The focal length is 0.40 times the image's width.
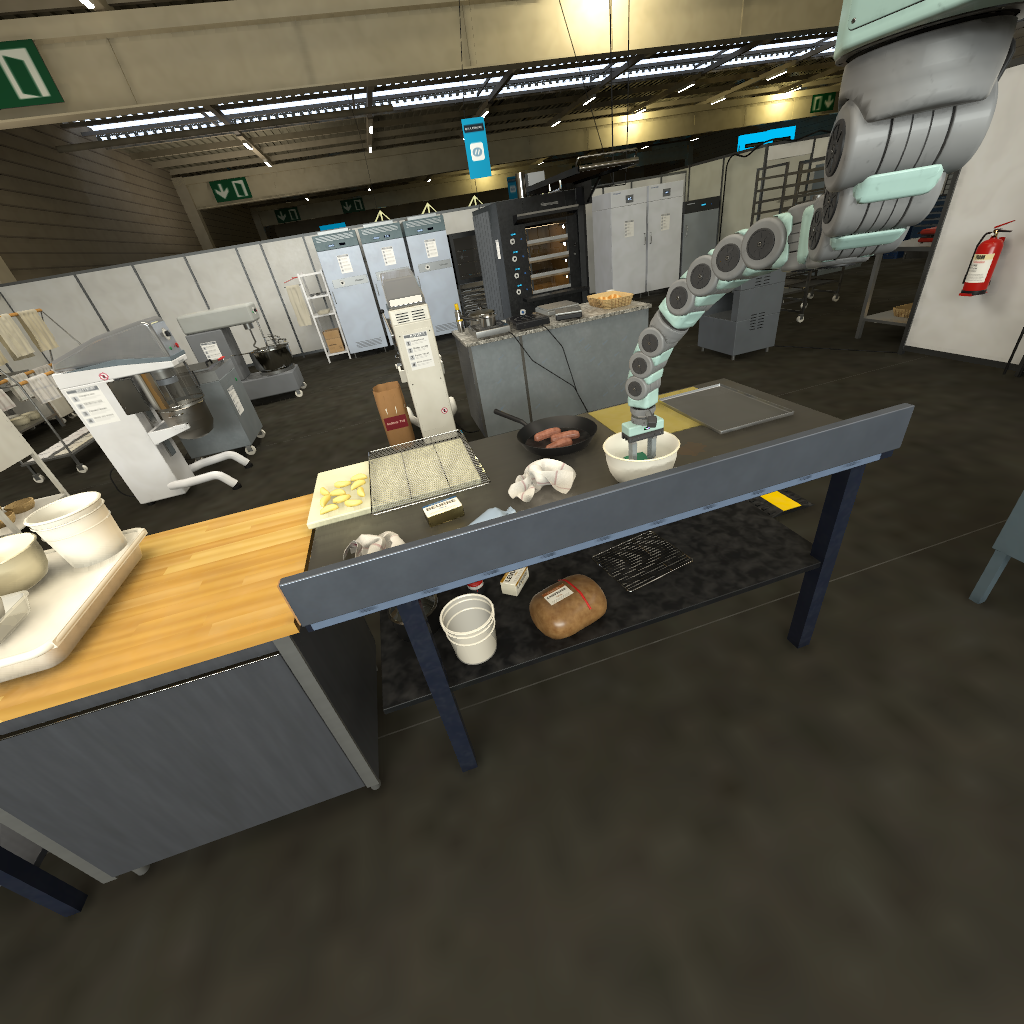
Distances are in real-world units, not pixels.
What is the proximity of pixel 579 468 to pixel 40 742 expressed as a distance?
1581mm

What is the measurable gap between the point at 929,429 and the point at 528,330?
2980mm

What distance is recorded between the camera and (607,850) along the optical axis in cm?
133.7

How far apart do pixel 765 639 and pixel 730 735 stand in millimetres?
499

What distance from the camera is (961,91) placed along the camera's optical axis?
1.597 feet

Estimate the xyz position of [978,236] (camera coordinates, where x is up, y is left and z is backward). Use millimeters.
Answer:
(2245, -3801, -3598)

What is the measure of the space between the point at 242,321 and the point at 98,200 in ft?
42.54

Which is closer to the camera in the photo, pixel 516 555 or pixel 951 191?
pixel 516 555

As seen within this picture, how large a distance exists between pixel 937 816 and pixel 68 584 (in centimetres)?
255.4

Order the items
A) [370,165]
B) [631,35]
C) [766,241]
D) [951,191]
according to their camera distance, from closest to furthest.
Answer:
[766,241], [951,191], [631,35], [370,165]

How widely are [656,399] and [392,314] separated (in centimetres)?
299.5

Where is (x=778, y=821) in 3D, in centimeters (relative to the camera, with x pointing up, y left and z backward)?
(-93.5, -80.5, -133.5)

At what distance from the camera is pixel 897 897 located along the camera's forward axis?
1.16 metres

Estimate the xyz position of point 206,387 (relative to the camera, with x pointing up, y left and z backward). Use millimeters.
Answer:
(1206, 2960, -4279)

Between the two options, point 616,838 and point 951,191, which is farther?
point 951,191

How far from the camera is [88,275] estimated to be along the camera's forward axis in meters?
7.70

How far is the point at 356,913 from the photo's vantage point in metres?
1.30

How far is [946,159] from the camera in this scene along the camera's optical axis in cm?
54.2

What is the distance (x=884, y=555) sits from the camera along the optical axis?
217.4 cm

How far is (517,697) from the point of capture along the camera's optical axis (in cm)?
181.7

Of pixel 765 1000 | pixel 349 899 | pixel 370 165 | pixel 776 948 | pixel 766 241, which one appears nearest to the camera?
pixel 766 241

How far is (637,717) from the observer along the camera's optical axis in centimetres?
167.1

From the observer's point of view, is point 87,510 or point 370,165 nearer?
point 87,510
